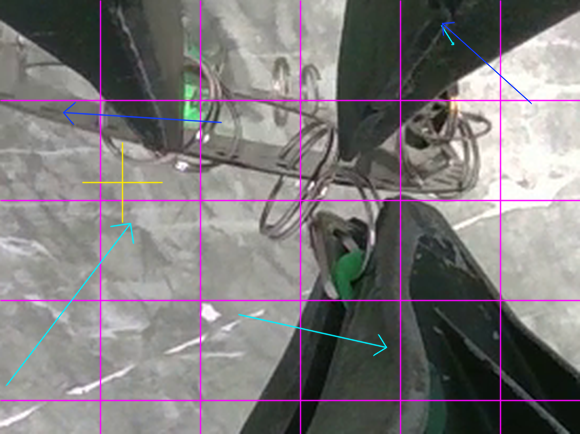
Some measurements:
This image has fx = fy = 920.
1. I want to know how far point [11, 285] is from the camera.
About 33.1 cm
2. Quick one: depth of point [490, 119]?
About 35.8 cm
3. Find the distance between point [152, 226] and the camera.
About 33.8 cm
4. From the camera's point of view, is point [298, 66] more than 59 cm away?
No
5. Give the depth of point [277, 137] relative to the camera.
About 34.0 cm
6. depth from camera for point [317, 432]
About 10.2 cm
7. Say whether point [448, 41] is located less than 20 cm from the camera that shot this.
Yes
